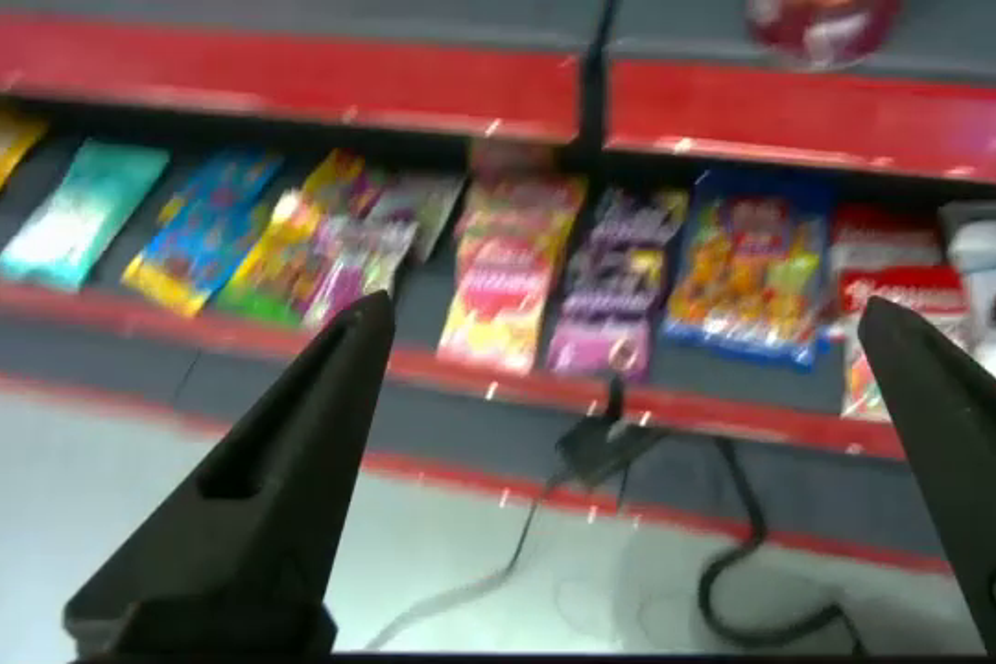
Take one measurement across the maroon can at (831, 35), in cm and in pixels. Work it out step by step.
Physical span ~ 5.7 cm
Edges: (753, 35), (886, 35)
Span in pixels = 886 - 753 = 133 px
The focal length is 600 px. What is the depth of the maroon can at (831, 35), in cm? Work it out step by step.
Depth = focal length * physical span / span in pixels = 600 * 5.7 / 133 = 25.7 cm
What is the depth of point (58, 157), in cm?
90.5
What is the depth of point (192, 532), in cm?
7.3
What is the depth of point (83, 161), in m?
0.853
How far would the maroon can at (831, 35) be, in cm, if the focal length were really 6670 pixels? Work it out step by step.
Depth = focal length * physical span / span in pixels = 6670 * 5.7 / 133 = 285.9 cm
